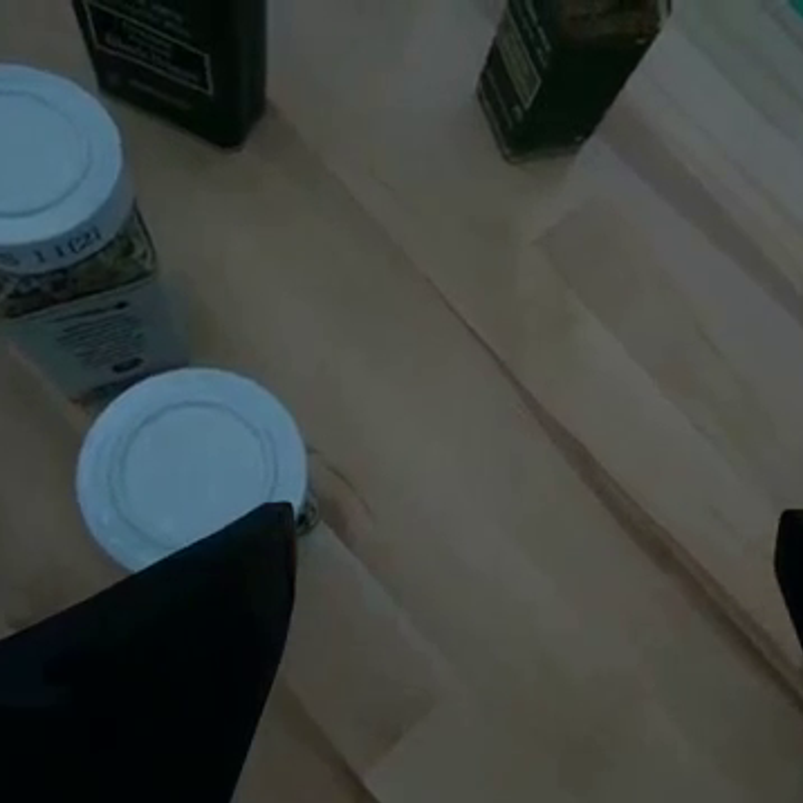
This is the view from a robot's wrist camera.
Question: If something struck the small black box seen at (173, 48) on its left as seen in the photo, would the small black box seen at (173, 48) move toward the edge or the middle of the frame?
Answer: the middle

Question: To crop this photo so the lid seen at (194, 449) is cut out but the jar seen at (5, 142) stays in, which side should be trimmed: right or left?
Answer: right

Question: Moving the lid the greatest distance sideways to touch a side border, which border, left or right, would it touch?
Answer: right

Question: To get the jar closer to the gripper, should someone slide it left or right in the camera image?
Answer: right

